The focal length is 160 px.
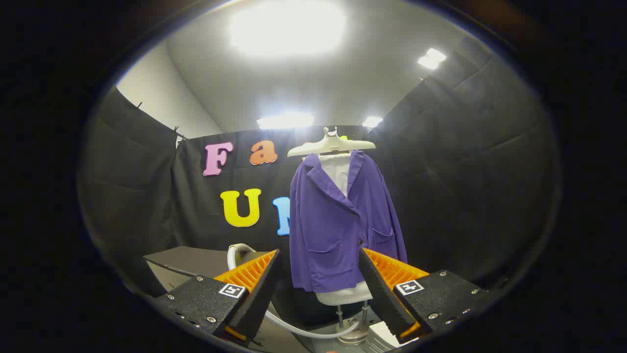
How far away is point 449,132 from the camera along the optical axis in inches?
24.98

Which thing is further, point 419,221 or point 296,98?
point 296,98

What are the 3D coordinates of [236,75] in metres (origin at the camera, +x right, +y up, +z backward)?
(-1.064, 1.605, -1.428)

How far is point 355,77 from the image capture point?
181.5cm

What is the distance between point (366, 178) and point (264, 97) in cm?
237.1

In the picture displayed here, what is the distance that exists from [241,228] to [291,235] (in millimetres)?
645

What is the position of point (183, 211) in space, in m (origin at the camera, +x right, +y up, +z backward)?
(-1.022, -0.249, -0.879)

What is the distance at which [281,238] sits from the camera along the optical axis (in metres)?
1.03

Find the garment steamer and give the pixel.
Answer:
(231, 259)

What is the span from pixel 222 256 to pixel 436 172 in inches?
47.31

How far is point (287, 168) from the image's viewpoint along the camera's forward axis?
1.20 meters

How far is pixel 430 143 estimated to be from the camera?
0.80 meters

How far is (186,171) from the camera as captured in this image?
0.96 meters

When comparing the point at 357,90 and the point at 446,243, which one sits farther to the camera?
the point at 357,90

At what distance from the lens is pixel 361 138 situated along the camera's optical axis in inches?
60.86

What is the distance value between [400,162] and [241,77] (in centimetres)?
221.5

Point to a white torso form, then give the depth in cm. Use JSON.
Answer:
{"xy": [343, 295], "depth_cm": 45.2}

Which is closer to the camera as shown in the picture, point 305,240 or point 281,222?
point 305,240

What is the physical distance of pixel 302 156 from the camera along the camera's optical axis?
2.182ft
